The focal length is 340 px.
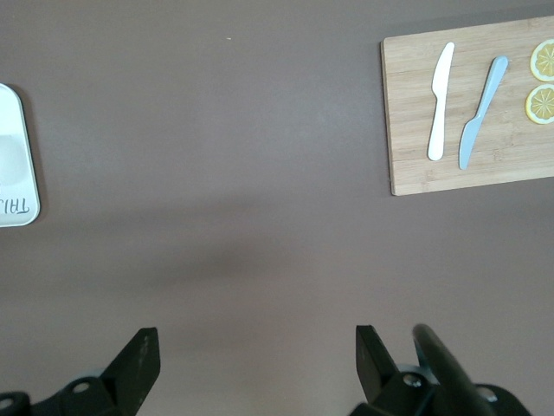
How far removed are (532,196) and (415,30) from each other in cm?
32.9

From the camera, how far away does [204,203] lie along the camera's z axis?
54.0 centimetres

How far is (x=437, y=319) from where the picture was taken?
1.888 feet

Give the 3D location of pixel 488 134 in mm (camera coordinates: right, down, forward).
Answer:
(327, -116, 518)

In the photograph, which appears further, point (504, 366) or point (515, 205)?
point (504, 366)

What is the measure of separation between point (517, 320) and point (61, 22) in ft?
2.891

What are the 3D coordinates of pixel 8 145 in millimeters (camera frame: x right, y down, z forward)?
(-425, -101, 520)

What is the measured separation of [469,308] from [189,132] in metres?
0.554

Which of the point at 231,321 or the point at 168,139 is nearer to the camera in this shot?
the point at 168,139

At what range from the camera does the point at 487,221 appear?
550 millimetres

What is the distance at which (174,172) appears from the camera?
1.745 feet

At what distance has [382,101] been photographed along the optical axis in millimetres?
519

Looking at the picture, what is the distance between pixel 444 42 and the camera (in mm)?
495

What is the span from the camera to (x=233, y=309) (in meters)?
0.568

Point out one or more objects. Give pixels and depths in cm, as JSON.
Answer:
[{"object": "bamboo cutting board", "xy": [415, 156], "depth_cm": 52.0}]

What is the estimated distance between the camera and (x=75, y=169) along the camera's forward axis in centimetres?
52.9

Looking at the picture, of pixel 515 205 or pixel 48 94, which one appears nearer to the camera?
pixel 48 94

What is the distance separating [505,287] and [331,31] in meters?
0.510
